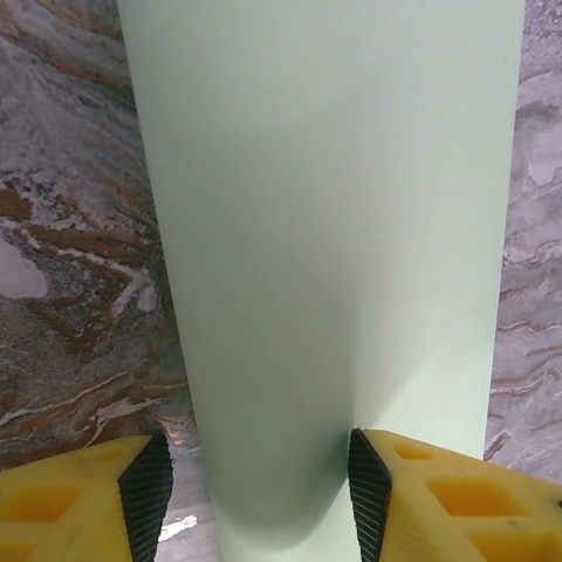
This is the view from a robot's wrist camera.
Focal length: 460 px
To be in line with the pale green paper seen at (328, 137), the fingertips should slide 1.3 cm right.
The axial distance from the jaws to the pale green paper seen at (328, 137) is 1.9 cm.
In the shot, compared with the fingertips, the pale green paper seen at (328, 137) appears higher.
